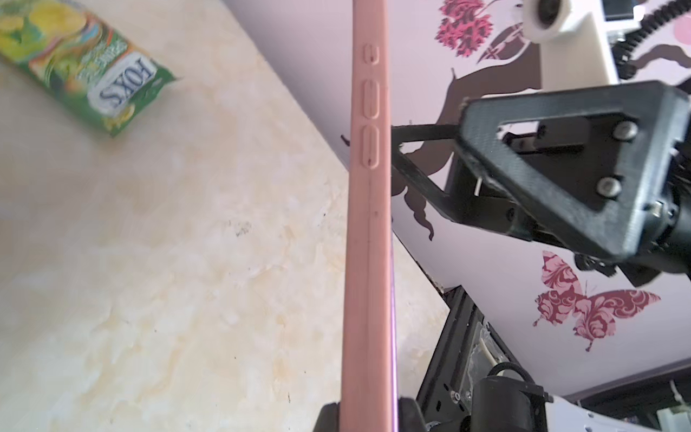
Depth reading at point [314, 398]?
=> Maybe 37.3 centimetres.
What's the z-distance of point [307, 201] from the camera?
=> 52.3 centimetres or so.
What depth does the camera see point [263, 287] at?
=> About 40.2 centimetres.
Measure point [307, 201] to the pink phone case @ [367, 246], straight line.
=> About 44.3 centimetres apart.
I want the one farther from the camera, point [367, 93] or point [100, 14].
=> Looks like point [100, 14].
